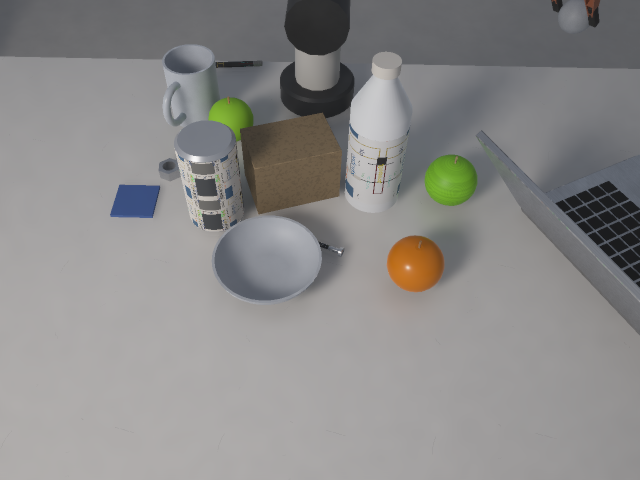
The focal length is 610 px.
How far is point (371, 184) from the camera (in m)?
0.710
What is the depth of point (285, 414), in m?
0.584
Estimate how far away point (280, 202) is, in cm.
73.8
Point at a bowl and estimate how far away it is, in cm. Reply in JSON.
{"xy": [266, 259], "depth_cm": 69.6}
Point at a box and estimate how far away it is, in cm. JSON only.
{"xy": [291, 162], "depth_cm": 69.2}
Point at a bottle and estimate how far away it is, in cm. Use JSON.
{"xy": [378, 137], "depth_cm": 65.4}
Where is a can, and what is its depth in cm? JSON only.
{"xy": [210, 174], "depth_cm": 64.6}
